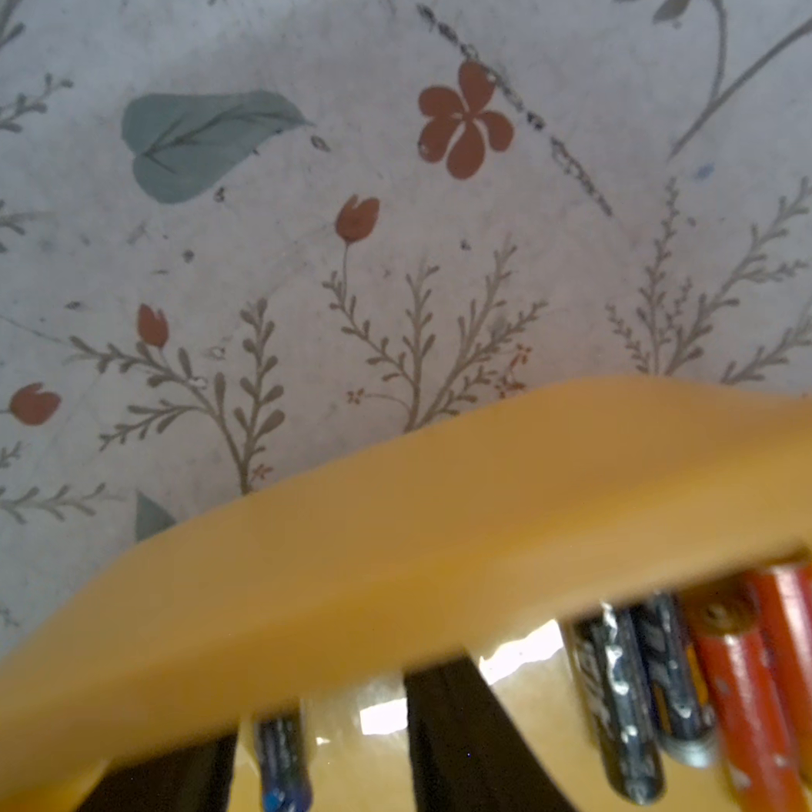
left or right to line up w/ the dark battery @ column 604, row 634?
Right
Right or left: which way to slide the gripper toward the orange battery @ column 783, row 583?
Right
Which one, up or down in the camera frame, makes the tool point straight at the orange battery @ column 783, row 583?
Up
i need the depth for the dark battery @ column 604, row 634
(in cm)
Approximately 8.7 cm
How far do you have to raise or lower the gripper, in its own frame, to point straight at the dark battery @ column 604, row 634? (in cm)
0.9 cm up
